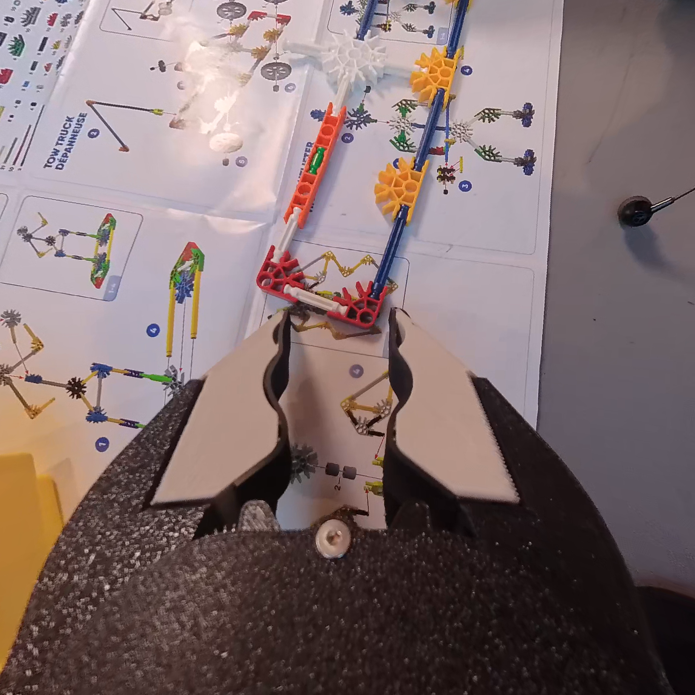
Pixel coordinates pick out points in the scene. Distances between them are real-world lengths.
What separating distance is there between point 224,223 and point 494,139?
15.8cm

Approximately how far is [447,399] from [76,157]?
0.24 m

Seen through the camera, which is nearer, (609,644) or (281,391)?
(609,644)

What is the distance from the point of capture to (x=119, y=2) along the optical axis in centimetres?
19.1

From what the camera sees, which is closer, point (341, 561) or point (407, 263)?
point (341, 561)

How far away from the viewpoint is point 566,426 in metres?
0.14

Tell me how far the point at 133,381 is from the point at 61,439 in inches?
1.64

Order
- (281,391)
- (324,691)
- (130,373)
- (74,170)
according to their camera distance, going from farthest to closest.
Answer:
(74,170) > (130,373) > (281,391) > (324,691)

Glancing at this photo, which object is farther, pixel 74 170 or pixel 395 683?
pixel 74 170

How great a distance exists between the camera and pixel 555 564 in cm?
5.4

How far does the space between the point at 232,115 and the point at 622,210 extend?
0.726ft

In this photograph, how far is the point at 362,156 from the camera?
0.17 m

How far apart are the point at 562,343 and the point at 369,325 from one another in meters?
0.10

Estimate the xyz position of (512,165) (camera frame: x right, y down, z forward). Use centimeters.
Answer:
(9.1, -10.1, 16.9)

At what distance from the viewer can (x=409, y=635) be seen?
0.04 metres

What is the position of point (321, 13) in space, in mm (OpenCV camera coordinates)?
(-16, -210, 189)

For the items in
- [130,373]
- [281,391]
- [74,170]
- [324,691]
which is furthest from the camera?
[74,170]

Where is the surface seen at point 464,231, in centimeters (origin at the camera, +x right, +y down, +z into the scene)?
(6.2, -6.2, 16.3)

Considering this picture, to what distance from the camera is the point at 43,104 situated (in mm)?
178

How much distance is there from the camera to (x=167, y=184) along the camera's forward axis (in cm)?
16.9

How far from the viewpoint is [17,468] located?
0.364 ft

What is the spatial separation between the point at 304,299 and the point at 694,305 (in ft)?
0.63

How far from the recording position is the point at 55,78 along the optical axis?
0.18m
